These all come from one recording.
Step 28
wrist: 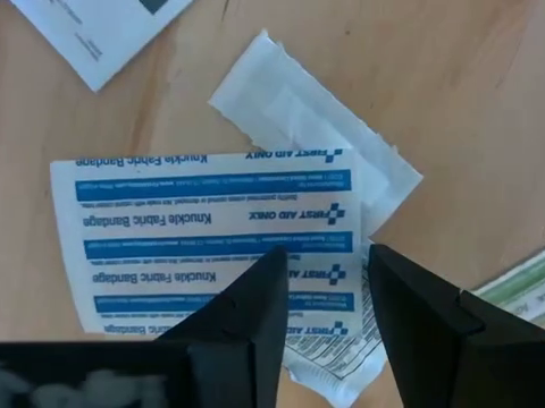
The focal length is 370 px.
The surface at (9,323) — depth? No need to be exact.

approximately 12 centimetres

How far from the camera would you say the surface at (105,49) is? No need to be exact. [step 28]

approximately 10 centimetres

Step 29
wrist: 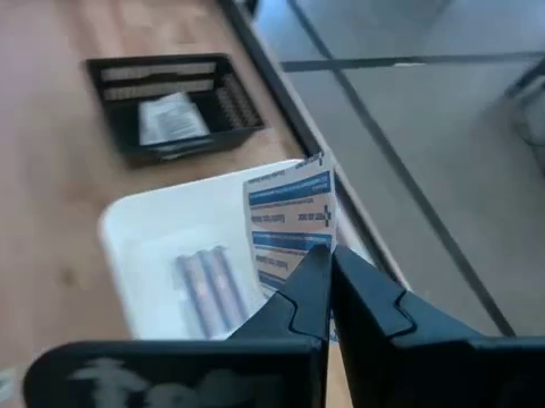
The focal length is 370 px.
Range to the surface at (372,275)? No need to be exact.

approximately 8 centimetres

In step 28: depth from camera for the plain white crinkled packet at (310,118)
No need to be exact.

approximately 10 centimetres

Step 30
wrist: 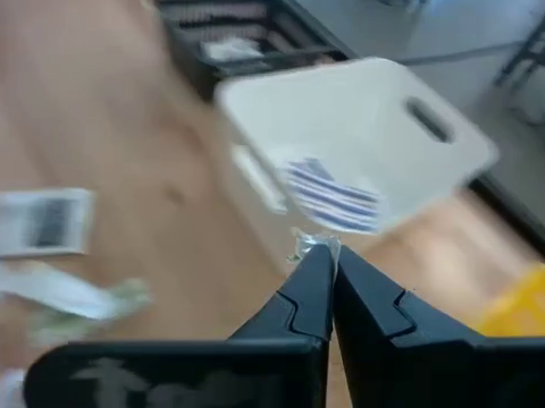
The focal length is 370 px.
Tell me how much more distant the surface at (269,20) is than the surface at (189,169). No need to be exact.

approximately 13 centimetres

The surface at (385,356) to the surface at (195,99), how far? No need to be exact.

approximately 34 centimetres

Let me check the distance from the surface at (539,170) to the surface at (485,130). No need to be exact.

approximately 39 centimetres

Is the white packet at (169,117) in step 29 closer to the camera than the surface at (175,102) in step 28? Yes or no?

no

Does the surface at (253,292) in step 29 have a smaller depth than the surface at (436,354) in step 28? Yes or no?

no

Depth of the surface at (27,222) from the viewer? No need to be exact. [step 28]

approximately 12 centimetres

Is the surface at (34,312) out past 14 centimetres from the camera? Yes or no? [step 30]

yes

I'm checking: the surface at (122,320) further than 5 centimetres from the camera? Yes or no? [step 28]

yes

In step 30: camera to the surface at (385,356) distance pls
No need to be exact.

approximately 6 centimetres

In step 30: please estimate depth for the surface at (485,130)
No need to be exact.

approximately 219 centimetres

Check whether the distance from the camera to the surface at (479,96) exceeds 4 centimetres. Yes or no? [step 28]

yes

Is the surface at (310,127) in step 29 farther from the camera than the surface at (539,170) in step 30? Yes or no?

no

